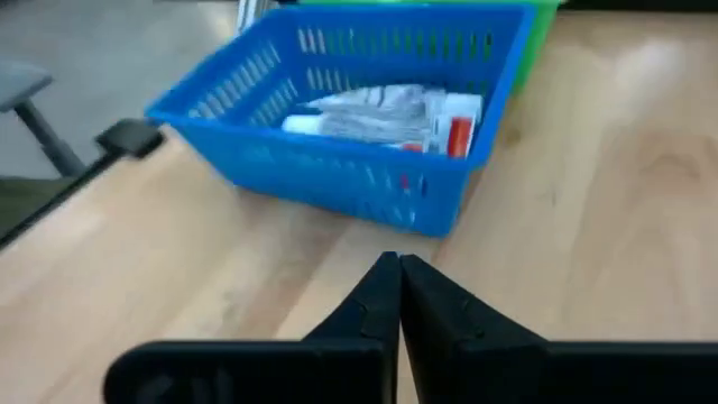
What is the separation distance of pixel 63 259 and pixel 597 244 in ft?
0.85

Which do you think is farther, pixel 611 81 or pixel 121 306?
pixel 611 81

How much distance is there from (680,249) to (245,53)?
23.9 centimetres

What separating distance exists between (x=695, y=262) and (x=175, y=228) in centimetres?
23.1

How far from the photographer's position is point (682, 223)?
14.3 centimetres

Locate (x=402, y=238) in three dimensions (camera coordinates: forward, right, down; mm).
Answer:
(165, 19, 15)

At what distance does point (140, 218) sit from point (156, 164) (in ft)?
0.17

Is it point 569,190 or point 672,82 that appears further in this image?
point 672,82

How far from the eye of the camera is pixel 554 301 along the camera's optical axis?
5.01 inches

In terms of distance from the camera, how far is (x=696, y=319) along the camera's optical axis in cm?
11.8

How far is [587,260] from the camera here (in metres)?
0.14

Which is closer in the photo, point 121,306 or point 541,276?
point 541,276

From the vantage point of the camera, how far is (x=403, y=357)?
0.418 ft

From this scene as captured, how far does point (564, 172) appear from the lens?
0.570ft

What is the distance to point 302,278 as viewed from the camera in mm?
158

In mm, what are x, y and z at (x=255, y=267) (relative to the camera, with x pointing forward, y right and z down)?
(167, -48, 29)

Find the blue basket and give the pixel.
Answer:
(338,147)

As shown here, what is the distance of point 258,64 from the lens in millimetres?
234
